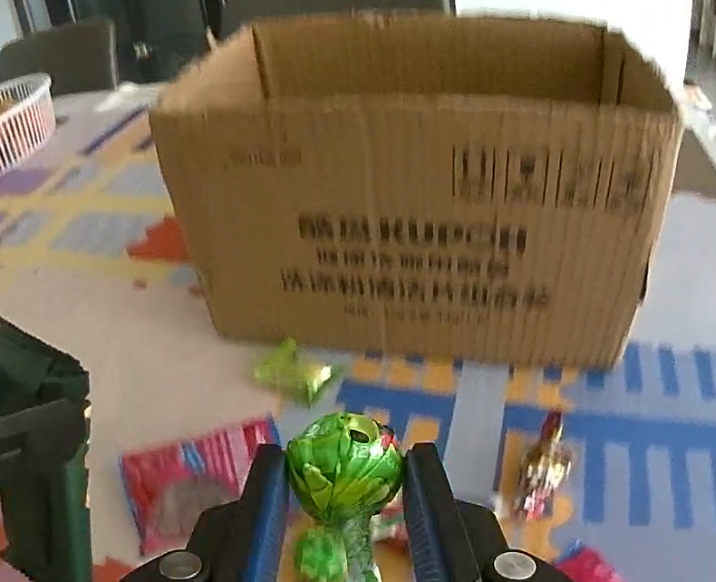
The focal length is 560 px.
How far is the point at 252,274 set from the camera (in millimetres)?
284

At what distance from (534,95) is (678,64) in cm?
117.8

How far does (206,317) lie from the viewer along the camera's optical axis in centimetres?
34.8

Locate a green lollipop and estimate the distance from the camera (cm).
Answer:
[341, 470], 10.4 cm

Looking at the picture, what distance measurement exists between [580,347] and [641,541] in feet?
0.34

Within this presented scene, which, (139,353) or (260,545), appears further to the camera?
(139,353)

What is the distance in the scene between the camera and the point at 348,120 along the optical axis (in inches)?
8.36

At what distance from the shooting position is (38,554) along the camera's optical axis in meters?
0.14

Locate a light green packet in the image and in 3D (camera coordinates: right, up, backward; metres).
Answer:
(292,371), at (-0.034, -0.042, -0.291)

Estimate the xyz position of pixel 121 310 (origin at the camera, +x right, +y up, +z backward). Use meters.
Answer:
(-0.163, -0.013, -0.362)

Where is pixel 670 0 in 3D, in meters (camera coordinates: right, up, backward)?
(0.755, 0.706, -1.064)

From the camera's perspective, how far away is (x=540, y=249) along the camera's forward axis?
0.768 ft

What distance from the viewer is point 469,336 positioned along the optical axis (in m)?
0.28

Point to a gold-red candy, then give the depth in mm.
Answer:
[545, 470], 223 mm

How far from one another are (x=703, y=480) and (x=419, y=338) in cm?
16.6

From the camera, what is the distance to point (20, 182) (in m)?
0.56

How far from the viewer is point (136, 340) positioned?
13.31 inches

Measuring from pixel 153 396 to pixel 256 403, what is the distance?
0.06 meters

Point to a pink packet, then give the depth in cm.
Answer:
(183, 484), 23.8 cm

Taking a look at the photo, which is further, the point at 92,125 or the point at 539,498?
the point at 92,125

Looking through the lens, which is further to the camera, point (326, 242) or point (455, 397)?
point (455, 397)
